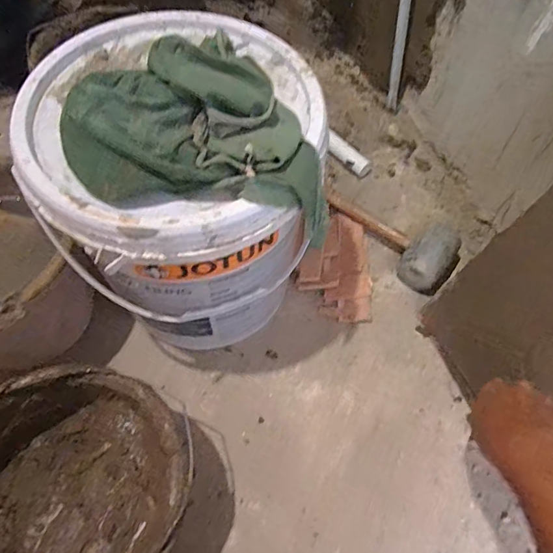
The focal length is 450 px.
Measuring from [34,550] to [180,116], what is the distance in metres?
0.451

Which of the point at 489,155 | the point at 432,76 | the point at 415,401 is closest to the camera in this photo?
the point at 415,401

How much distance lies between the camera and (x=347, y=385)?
2.173ft

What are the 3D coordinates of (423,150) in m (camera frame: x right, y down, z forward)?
(0.285, -0.244, 0.879)

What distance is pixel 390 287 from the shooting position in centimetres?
74.4

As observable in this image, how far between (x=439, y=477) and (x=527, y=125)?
0.497m

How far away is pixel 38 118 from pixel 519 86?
23.91 inches

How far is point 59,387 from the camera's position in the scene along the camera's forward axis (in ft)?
1.753

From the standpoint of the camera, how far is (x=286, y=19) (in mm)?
1144

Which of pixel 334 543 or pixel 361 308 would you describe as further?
pixel 361 308

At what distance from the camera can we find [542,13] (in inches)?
22.00

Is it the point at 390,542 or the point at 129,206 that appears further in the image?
the point at 390,542

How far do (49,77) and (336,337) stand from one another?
1.634 ft

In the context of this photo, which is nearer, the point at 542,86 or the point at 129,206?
the point at 129,206

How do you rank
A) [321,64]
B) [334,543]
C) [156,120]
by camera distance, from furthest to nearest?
1. [321,64]
2. [334,543]
3. [156,120]

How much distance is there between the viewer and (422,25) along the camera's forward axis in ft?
2.504

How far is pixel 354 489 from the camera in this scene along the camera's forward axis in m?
0.594

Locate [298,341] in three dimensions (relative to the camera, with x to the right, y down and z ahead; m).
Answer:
(0.033, 0.100, 0.692)

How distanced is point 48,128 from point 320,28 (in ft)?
2.949

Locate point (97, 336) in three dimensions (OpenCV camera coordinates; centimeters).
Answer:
(-28.5, 9.5, 71.9)

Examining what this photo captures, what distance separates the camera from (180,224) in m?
0.382

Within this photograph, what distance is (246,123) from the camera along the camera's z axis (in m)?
0.407

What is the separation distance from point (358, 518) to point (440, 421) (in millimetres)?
174
